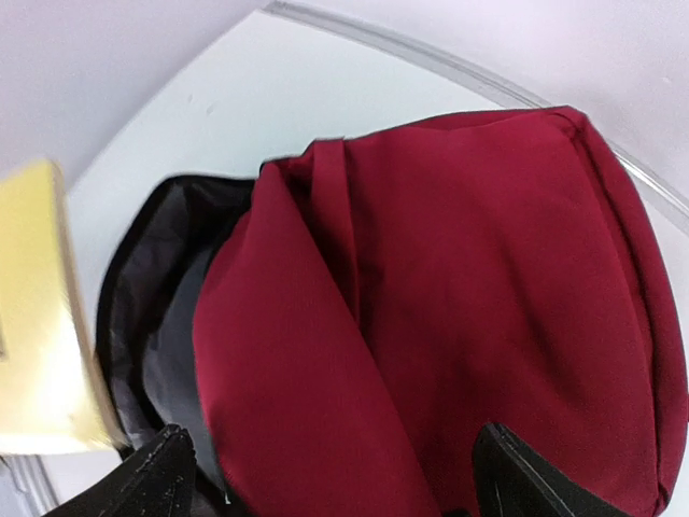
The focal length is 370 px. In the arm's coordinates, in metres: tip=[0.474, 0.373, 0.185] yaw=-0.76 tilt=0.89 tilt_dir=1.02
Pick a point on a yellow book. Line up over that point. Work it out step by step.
Yellow book: pixel (56, 408)
Going straight down, the gripper lands at: (382, 428)
Gap right in the picture: about -0.144 m
Gap up in the picture: about -0.002 m
Picture right, in the arm's axes = (cos(yaw), sin(yaw)) = (cos(-0.76), sin(-0.76)) = (0.725, -0.689)
Picture up, in the arm's axes = (-sin(yaw), cos(yaw)) = (0.689, 0.725)
Move = gap right * picture right + gap up * picture up = -0.144 * (0.725, -0.689) + (-0.002) * (0.689, 0.725) = (-0.106, 0.098) m
New position = tip + move = (0.474, 0.373) + (-0.106, 0.098) = (0.368, 0.471) m
Distance to move = sqrt((-0.106)^2 + 0.098^2) = 0.144 m
Lined up before the move (within 0.02 m)? 0.144 >= 0.02, so no
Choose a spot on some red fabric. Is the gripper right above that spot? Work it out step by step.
Red fabric: pixel (426, 280)
Going straight down, the gripper lands at: (382, 428)
Gap right in the picture: about 0.025 m
Gap up in the picture: about 0.072 m
Picture right, in the arm's axes = (cos(yaw), sin(yaw)) = (cos(-0.76), sin(-0.76)) = (0.725, -0.689)
Picture up, in the arm's axes = (-sin(yaw), cos(yaw)) = (0.689, 0.725)
Move = gap right * picture right + gap up * picture up = 0.025 * (0.725, -0.689) + 0.072 * (0.689, 0.725) = (0.068, 0.035) m
New position = tip + move = (0.474, 0.373) + (0.068, 0.035) = (0.542, 0.408) m
Distance to move = sqrt(0.068^2 + 0.035^2) = 0.076 m
Lined up (within 0.02 m)? 0.076 >= 0.02, so no
